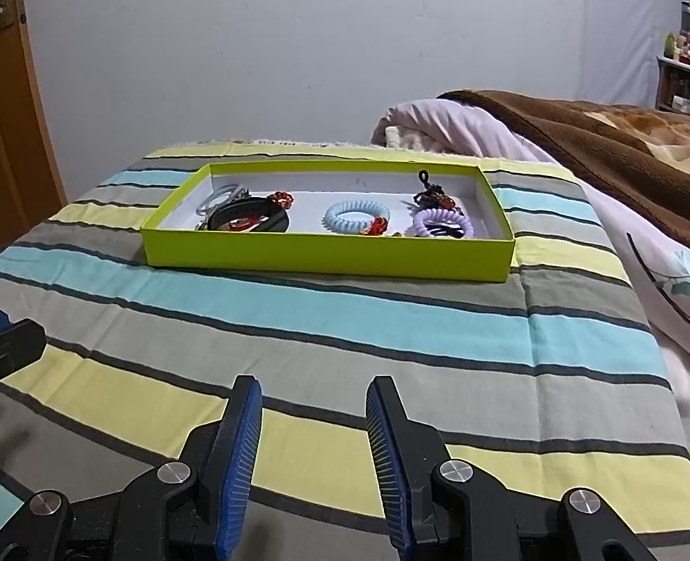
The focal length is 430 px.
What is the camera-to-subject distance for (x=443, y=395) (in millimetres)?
220

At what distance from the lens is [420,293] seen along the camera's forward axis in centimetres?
29.2

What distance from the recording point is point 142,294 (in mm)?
296

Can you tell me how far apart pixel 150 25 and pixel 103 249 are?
44.51 inches

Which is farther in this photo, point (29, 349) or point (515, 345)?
point (515, 345)

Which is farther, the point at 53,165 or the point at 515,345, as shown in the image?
the point at 53,165

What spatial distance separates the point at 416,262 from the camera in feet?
0.972

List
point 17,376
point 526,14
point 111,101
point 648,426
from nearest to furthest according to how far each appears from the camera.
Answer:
point 648,426
point 17,376
point 111,101
point 526,14

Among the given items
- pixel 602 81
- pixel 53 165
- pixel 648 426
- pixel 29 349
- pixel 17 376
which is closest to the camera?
pixel 29 349

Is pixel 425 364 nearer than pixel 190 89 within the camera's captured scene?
Yes

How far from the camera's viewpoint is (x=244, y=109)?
132.8 centimetres

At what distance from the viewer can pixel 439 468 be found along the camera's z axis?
0.081 meters

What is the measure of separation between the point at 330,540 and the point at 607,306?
239mm

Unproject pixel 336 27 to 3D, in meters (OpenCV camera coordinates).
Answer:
(-0.014, -0.832, 1.258)

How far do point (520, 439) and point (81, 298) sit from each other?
1.037 feet

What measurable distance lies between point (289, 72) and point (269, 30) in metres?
0.161

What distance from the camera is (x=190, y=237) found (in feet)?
0.997

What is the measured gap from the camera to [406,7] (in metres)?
1.271

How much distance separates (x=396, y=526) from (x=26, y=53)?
3.917 ft

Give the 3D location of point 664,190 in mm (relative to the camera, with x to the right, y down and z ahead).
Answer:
(510, -141, 540)

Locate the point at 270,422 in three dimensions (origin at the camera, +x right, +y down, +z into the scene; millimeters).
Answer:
(-37, 71, 207)

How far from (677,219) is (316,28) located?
1190 mm

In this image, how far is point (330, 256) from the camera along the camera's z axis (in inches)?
11.84
